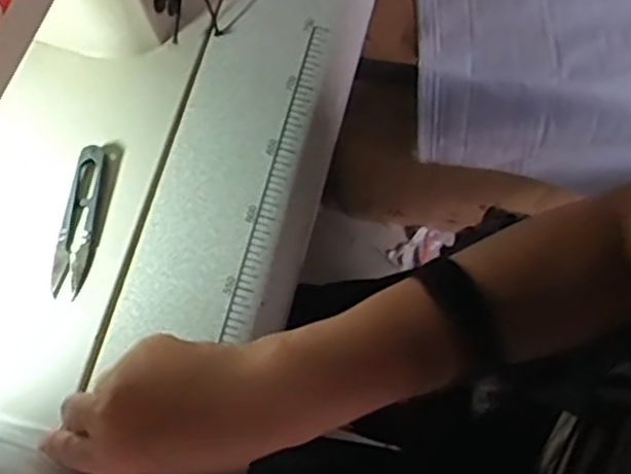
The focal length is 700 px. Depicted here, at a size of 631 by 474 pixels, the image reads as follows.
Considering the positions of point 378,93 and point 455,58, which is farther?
point 378,93

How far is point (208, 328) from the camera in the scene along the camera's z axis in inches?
17.95

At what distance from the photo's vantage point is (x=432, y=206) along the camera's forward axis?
1198 mm

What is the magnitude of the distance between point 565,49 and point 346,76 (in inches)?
13.61

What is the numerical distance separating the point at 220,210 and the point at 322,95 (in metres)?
0.11

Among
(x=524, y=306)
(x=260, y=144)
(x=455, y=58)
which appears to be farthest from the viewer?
(x=455, y=58)

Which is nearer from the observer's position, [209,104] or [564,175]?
[209,104]

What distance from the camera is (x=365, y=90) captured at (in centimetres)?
84.0

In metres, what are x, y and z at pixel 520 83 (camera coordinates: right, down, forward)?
(0.218, -0.163, 0.745)

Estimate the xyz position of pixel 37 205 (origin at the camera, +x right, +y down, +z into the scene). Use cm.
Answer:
(-18.9, -2.2, 47.5)

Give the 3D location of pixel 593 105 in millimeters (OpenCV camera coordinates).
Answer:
(307, -145, 775)

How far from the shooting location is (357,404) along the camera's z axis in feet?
1.24

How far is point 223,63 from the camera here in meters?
0.51

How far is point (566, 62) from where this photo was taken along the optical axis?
2.478 ft

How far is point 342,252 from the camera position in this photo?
1.24m

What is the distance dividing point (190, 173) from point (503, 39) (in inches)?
17.09

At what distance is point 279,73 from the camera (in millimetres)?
511

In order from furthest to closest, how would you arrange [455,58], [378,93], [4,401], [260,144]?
1. [378,93]
2. [455,58]
3. [260,144]
4. [4,401]

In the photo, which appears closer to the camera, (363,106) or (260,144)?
(260,144)

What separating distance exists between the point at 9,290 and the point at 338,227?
840 mm

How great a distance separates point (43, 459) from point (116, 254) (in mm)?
132

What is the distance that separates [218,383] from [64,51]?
0.945 feet

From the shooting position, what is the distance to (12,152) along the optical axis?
490 mm
